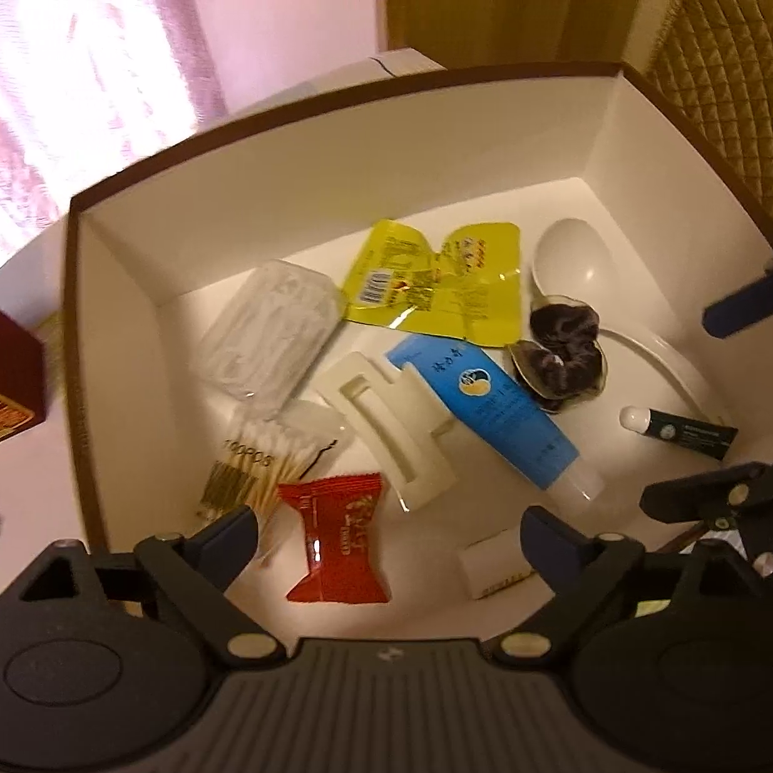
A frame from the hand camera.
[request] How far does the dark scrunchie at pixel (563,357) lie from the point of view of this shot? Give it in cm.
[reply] The camera is 24.1 centimetres from the dark scrunchie at pixel (563,357).
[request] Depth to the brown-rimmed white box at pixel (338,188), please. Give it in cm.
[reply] Around 25.9 centimetres.
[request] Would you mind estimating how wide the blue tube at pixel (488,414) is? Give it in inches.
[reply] About 1.5 inches.
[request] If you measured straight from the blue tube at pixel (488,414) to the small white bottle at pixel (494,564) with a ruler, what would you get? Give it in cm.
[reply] My estimate is 7.9 centimetres.
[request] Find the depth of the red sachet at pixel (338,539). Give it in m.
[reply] Around 0.214 metres.
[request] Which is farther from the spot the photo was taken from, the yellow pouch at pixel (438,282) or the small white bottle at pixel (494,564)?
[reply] The yellow pouch.
